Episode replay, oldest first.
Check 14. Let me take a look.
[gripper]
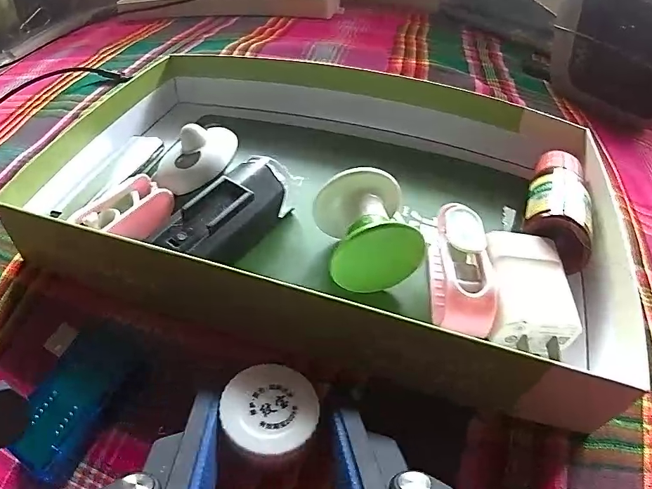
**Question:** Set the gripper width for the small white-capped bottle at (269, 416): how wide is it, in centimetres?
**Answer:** 2.7 cm.

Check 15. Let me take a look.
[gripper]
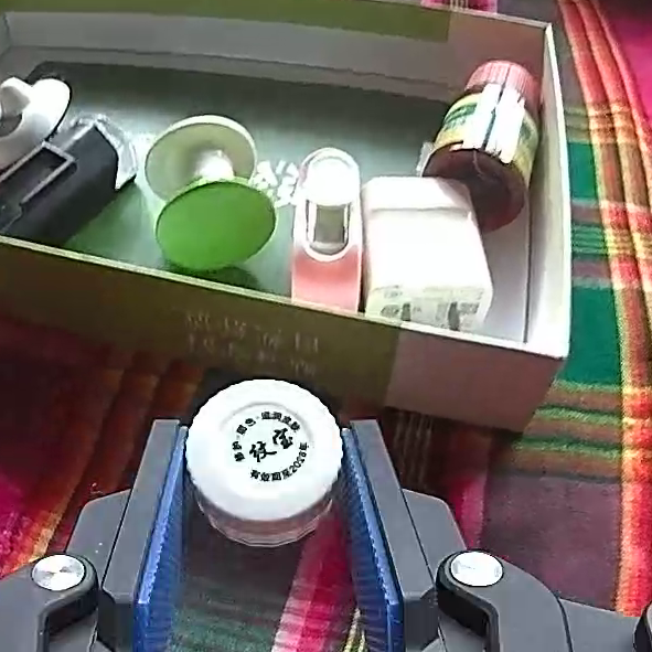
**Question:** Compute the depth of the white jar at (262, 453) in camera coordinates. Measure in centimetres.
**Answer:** 11.2 cm.

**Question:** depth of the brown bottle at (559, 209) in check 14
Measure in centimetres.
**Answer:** 13.5 cm.

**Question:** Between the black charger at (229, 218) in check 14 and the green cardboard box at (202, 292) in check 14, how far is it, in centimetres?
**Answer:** 3.5 cm.

